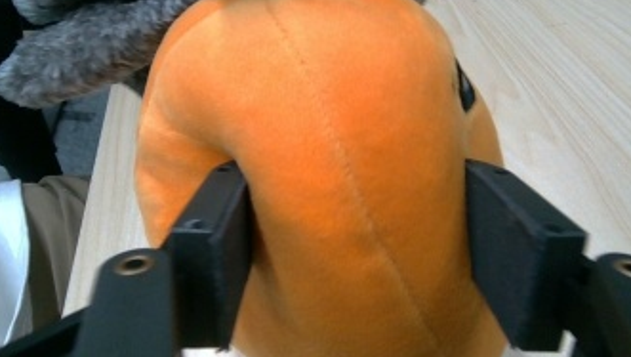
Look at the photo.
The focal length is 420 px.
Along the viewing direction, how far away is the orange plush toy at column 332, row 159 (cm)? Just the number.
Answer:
7.7
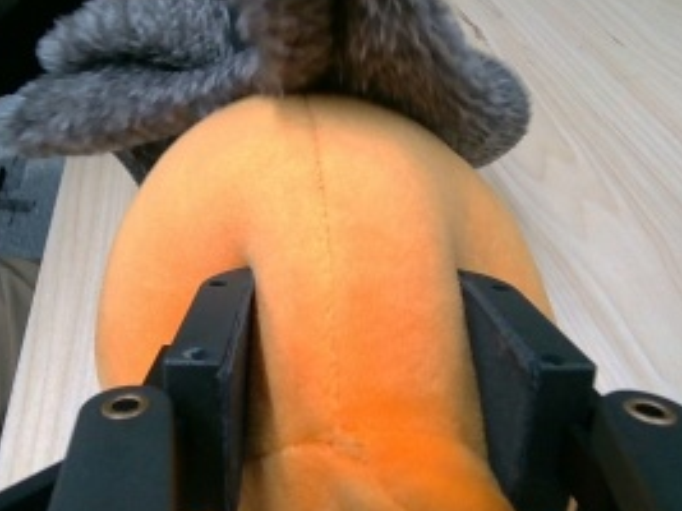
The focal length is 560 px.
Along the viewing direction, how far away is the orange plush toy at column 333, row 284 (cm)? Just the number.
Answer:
8.7
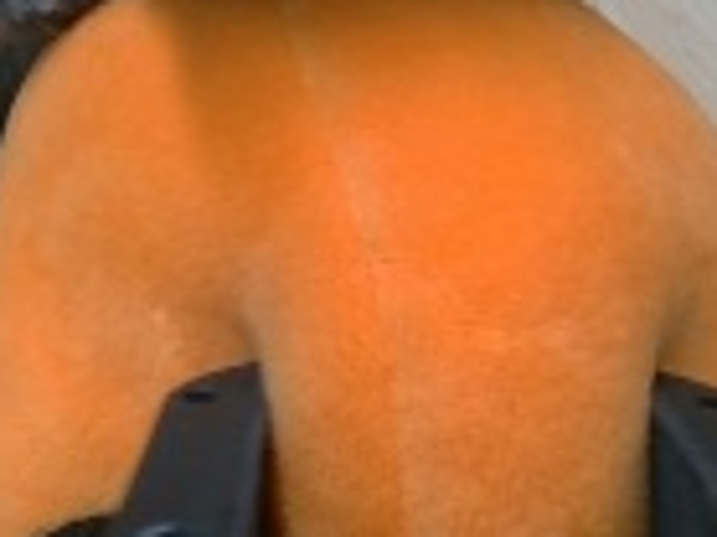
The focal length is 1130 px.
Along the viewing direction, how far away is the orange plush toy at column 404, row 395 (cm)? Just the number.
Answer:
8.1
